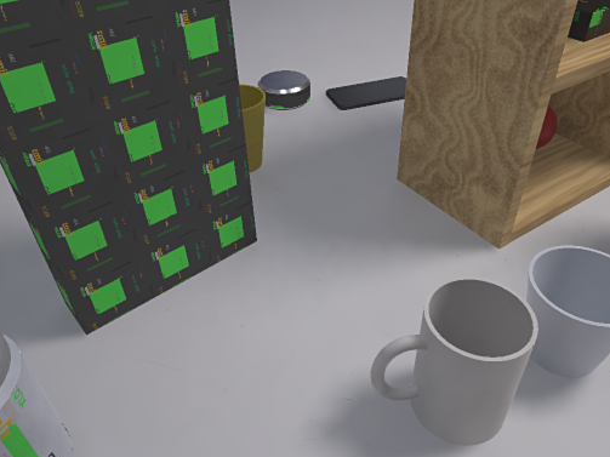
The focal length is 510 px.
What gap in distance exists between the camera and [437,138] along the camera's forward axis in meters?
0.565

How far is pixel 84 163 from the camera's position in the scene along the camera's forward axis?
393mm

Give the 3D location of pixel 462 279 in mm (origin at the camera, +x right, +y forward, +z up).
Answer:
(115, 375, -37)

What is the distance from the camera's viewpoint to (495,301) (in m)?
0.378

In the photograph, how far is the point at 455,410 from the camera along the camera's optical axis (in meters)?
0.361

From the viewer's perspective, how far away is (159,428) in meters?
0.403

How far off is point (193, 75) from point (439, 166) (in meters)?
0.298

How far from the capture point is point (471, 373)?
0.332 meters

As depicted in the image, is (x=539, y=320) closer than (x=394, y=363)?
Yes

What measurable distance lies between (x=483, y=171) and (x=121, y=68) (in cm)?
35.7

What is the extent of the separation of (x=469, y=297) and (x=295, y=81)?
0.536 meters

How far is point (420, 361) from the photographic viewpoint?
0.372m

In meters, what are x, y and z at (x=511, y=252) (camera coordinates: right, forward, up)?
(0.219, 0.544, -0.025)

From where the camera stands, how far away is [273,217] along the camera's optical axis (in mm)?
603

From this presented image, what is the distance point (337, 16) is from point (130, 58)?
2.980ft
